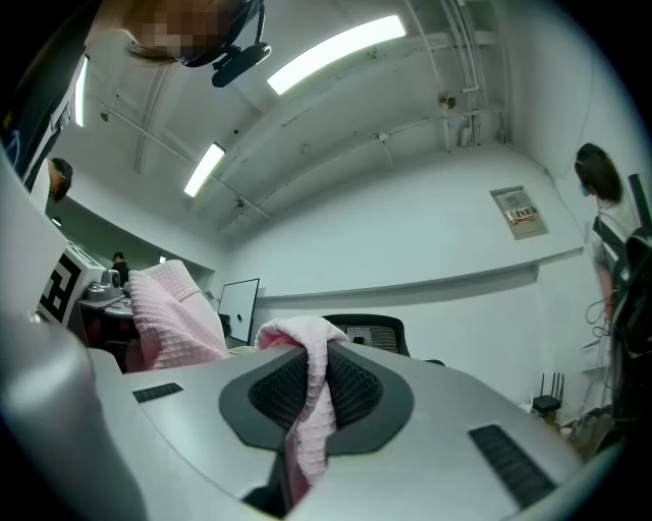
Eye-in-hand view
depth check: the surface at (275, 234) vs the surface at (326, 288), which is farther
The surface at (275, 234)
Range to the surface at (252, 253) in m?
Approximately 3.04 metres
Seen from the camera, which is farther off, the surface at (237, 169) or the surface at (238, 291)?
The surface at (238, 291)
